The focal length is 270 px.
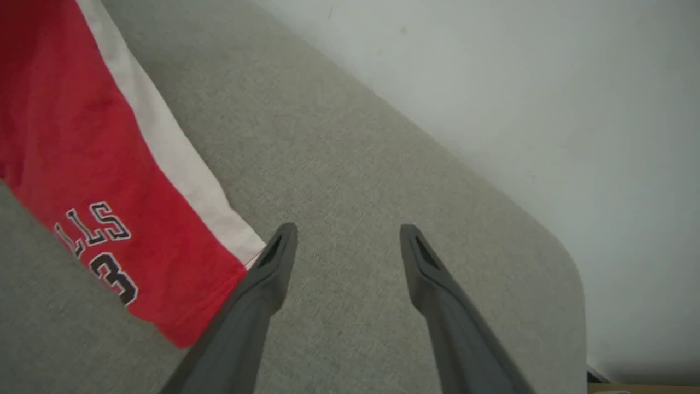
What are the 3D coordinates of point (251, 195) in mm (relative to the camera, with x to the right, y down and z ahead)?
(-78, -1, 220)

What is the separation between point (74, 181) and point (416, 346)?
0.858 feet

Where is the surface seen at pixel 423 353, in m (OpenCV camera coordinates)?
(0.061, 0.126, 0.215)

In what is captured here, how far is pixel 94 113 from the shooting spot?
0.558 ft

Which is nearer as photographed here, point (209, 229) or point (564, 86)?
point (209, 229)

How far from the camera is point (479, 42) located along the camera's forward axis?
377 millimetres

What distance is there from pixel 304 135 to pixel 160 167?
13.3 cm

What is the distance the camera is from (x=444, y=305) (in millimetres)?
72

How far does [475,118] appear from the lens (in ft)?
1.488

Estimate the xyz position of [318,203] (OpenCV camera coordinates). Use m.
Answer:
(-0.027, 0.006, 0.242)

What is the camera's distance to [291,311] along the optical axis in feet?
0.629

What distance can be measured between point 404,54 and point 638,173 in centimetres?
39.7

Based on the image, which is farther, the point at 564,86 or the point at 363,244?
the point at 564,86

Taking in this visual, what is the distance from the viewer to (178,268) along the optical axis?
0.168 meters

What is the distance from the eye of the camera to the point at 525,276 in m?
0.321

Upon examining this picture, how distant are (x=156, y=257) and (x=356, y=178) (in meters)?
0.180

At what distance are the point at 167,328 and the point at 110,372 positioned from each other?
3.7 cm

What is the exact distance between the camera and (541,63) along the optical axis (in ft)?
1.167

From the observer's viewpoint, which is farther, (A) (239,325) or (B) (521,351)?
(B) (521,351)

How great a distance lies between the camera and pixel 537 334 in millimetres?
283

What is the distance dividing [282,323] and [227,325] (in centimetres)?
13.4

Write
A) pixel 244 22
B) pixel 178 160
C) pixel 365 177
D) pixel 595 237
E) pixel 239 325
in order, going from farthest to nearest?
pixel 595 237 > pixel 244 22 > pixel 365 177 > pixel 178 160 > pixel 239 325

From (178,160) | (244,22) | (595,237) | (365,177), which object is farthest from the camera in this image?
(595,237)
